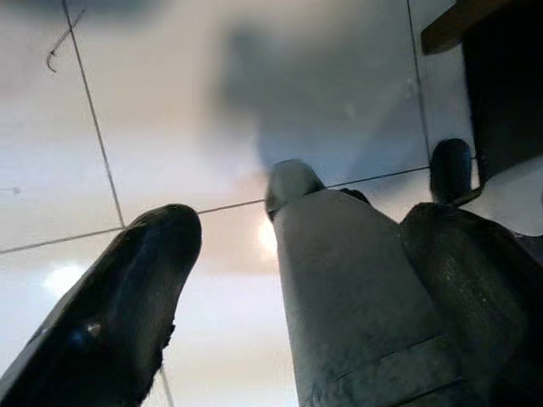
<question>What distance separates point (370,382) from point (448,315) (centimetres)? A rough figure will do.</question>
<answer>Approximately 3 centimetres.</answer>
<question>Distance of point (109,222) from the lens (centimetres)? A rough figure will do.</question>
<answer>I'd say 58 centimetres.</answer>
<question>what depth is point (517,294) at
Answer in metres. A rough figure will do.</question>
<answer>I'd estimate 0.06 metres.</answer>
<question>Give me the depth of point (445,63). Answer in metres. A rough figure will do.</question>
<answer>I'd estimate 0.59 metres.</answer>
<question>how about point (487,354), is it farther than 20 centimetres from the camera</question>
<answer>No</answer>
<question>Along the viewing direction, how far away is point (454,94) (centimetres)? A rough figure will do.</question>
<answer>Point (454,94) sits about 60 centimetres away.</answer>
